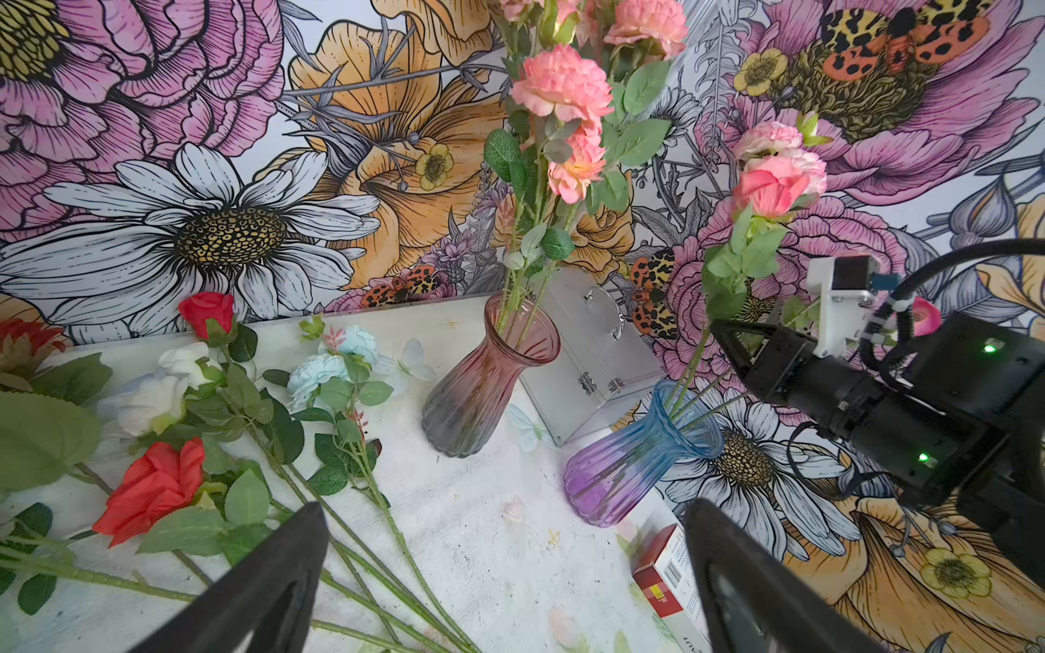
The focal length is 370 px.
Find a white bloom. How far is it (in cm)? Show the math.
Position in the image: (179, 359)
Opposite edges: (181, 348), (193, 388)
Apparent size = sqrt((193 - 181)**2 + (388 - 348)**2) = 42 px
Real size ~ 4.5 cm
Distance from the camera = focal length * real size / apparent size = 370 * 4.5 / 42 = 39.6 cm
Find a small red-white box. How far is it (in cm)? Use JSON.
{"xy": [665, 579], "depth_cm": 49.8}
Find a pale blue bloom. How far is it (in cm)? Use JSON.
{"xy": [321, 368], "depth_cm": 43.6}
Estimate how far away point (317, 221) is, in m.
0.468
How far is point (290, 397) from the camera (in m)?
0.459
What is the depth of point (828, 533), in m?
0.561
